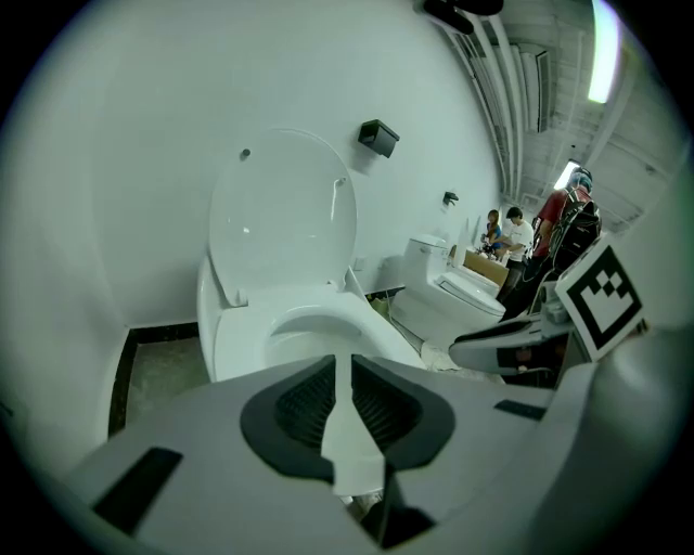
Determine whether the surface at (227, 186) or the surface at (428, 351) is closer to the camera.
The surface at (227, 186)
Determine whether the surface at (438, 201) or the surface at (265, 193) is closer to the camera.
The surface at (265, 193)
Determine whether the surface at (439, 209) or the surface at (229, 352) is closer to the camera.
The surface at (229, 352)
The surface at (457, 206): less than 30 inches from camera? Yes or no?
No
Distance between the surface at (457, 206) and the surface at (428, 351) please
Approx. 66.2 inches
Give the 3D distance separating the surface at (227, 186) and the surface at (229, 352).
Approx. 11.8 inches
Measure the straight-line distance from the surface at (438, 201) to the surface at (439, 209).
Approx. 4.3 inches
